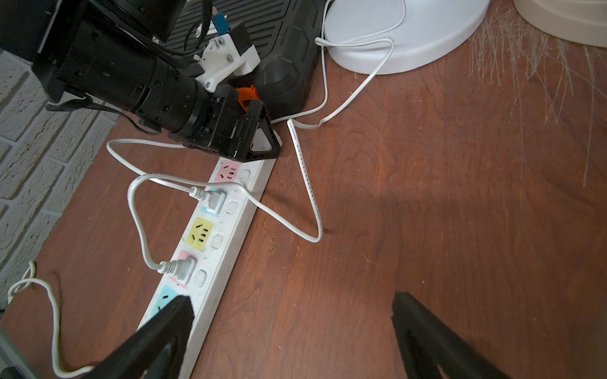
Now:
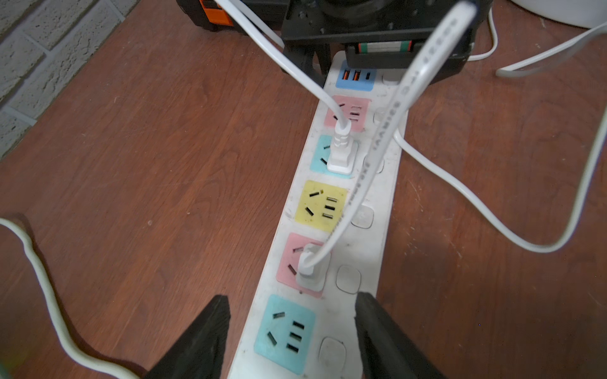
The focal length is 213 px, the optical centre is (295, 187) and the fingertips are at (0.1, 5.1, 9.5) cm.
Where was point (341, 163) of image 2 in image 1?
[212, 207]
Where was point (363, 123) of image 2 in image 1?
[233, 178]
